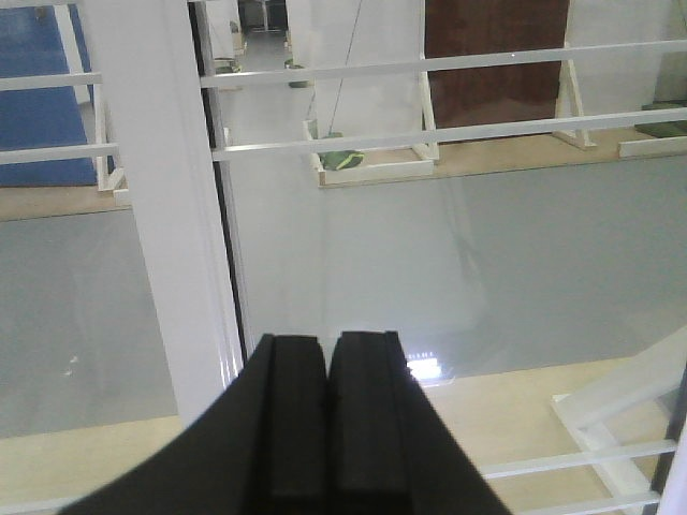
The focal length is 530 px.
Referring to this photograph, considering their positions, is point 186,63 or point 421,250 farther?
point 421,250

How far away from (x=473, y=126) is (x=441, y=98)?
0.043 m

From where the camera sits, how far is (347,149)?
50.6 centimetres

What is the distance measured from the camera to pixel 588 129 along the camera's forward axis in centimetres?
51.7

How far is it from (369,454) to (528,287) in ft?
1.908

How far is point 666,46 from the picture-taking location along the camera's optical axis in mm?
490

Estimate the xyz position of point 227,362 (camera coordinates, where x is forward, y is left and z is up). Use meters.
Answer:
(0.573, 0.110, -0.139)

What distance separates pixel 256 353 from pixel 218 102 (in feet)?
1.301

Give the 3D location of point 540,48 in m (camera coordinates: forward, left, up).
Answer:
(0.483, -0.192, 0.168)

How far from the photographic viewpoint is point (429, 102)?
49.1 cm

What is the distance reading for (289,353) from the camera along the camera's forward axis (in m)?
0.104

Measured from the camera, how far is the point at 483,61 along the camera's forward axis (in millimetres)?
480

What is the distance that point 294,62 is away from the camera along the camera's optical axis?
469 mm

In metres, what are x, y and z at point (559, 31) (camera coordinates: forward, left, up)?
(0.478, -0.207, 0.181)

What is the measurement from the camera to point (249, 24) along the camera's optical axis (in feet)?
1.487

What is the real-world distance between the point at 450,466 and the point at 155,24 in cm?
42.7

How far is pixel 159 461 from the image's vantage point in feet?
0.344

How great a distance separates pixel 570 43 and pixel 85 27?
0.423m

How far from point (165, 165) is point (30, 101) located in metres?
0.131
